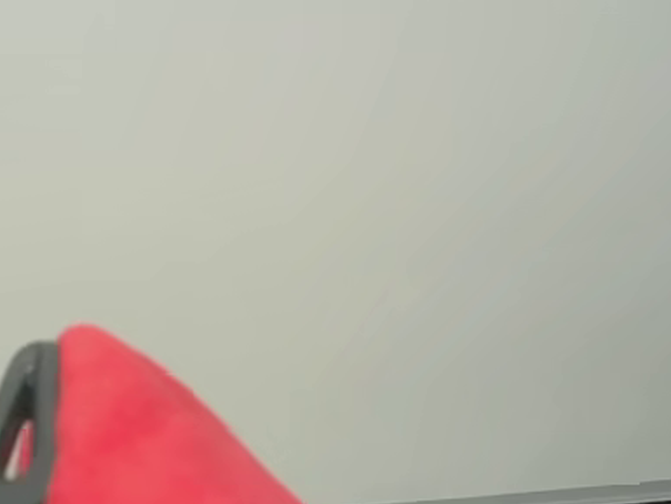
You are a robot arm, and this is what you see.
Operator: i need the depth for pixel (281,25)
Report lengths in centimetres. Roughly is fine.
Robot: approx. 61 centimetres
Operator: What's the depth of pixel (664,412) in this frame (centimetres)? Roughly is fine.
Robot: approx. 73 centimetres
Operator: Could you estimate how far pixel (617,128) is from the camera (centimetres)? Roughly is fine.
Robot: approx. 64 centimetres
Operator: Need the farther of pixel (223,35) and pixel (356,353) from the camera.
Robot: pixel (356,353)
Operator: How far would I have to move to get from pixel (356,353) to pixel (530,121) in a straight line (centimetres)? Roughly is fine.
Robot: approx. 21 centimetres
Operator: Tell me if pixel (487,204) is nearer to the camera than 30 centimetres.
Robot: no
